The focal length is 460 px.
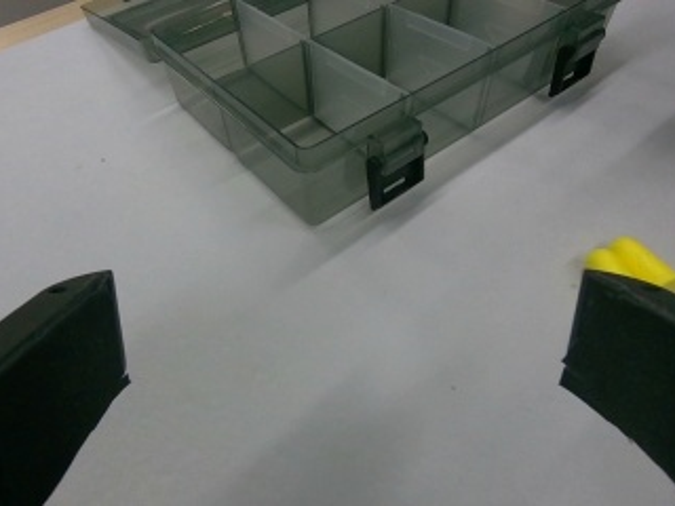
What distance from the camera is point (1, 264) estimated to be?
18.1 centimetres

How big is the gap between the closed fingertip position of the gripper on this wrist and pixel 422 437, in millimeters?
58

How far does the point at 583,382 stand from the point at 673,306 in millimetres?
21

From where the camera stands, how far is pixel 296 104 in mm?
222

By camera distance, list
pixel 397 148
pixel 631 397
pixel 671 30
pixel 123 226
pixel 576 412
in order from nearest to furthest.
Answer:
pixel 631 397, pixel 576 412, pixel 397 148, pixel 123 226, pixel 671 30

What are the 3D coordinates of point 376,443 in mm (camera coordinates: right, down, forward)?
(11, 57, 136)

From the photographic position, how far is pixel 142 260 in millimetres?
181

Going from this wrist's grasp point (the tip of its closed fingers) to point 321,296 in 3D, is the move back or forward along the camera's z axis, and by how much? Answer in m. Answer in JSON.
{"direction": "forward", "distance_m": 0.056}

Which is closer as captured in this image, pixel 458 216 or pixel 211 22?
pixel 458 216

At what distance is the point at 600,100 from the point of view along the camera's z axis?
239 mm

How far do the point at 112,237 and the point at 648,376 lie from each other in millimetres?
187

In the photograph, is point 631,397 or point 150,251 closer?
point 631,397

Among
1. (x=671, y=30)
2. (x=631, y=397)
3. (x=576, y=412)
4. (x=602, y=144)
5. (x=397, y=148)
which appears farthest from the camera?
(x=671, y=30)

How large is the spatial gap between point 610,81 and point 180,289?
9.54 inches

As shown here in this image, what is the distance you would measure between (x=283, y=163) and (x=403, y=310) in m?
0.070

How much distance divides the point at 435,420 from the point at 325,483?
3.8 cm

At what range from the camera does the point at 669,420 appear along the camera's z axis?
0.069 metres

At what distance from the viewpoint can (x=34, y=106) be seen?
253mm

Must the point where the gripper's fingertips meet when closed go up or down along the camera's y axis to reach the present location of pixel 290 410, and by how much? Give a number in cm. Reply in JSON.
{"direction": "down", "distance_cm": 4.3}

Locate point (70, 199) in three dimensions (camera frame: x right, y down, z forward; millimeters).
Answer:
(-125, -25, 205)

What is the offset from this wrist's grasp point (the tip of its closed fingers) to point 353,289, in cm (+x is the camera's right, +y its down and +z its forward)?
(0.3, 0.7, 5.8)

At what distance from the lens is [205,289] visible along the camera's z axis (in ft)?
0.564

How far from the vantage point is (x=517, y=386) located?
0.147 meters

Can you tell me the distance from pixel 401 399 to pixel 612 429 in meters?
0.061

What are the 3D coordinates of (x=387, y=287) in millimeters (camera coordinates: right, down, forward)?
(18, 13, 171)

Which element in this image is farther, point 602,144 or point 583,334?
point 602,144

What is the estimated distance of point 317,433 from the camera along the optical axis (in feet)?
0.453
